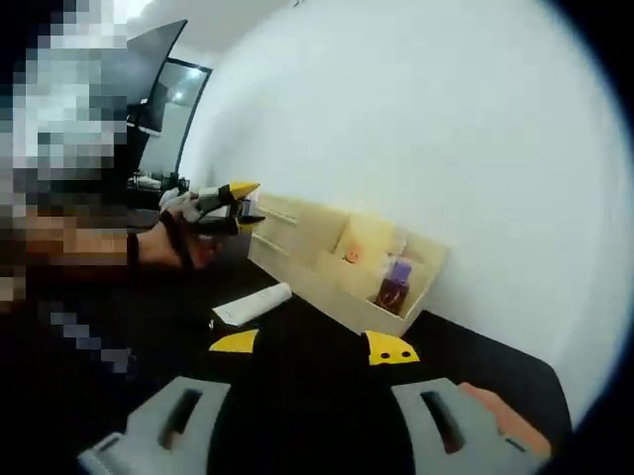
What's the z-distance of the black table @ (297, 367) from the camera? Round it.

0.18 m

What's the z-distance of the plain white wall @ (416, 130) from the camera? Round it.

0.40 m

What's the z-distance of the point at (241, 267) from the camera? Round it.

0.39 m

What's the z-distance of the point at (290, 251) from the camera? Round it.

0.36 m

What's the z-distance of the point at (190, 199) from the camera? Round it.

0.29 m

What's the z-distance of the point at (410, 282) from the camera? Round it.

0.33 m

